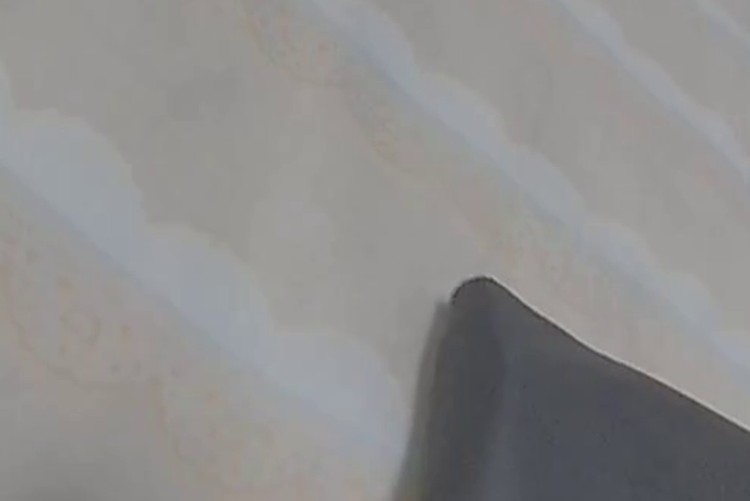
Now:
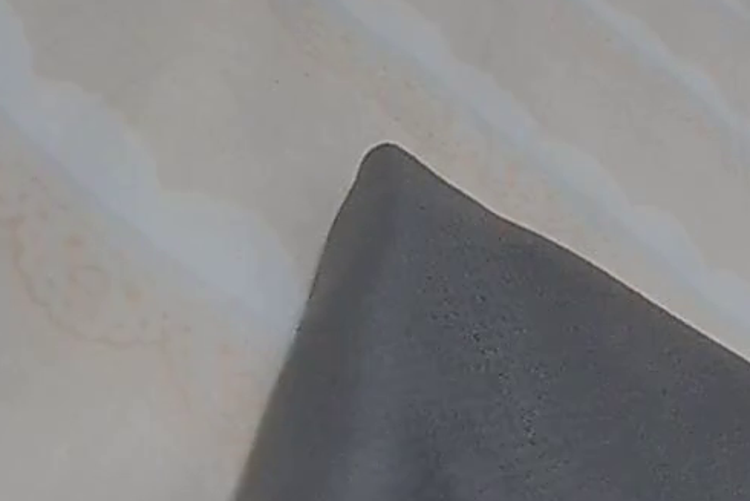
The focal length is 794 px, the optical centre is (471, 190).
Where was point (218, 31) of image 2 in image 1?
[305, 145]
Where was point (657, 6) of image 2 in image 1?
[677, 51]
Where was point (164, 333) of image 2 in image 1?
[298, 473]
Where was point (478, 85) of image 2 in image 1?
[532, 168]
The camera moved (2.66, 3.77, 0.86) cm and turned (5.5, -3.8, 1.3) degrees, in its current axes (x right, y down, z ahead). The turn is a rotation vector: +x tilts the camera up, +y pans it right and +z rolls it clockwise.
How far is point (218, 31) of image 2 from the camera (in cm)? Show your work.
Same point in image 1: (305, 145)
Lens distortion: too large to triangulate
Depth by eye ≈ 14.9 cm
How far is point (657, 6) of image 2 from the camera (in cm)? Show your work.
Same point in image 1: (677, 51)
Lens distortion: small
With the camera's turn undone = (677, 51) rotated by (-5.5, 3.8, -1.3) degrees = (729, 121)
Parallax in y = 121 − 6 = 115 px
Pixels from centre = 121 − 190 = -69 px
Depth = (focal length × move down − pixels from centre × move ahead) / parallax = (794 × 3.77 − (-69) × 0.86) / 115 = (2993.38 − (-59.34)) / 115 = 3052.72 / 115 = 26.5 cm
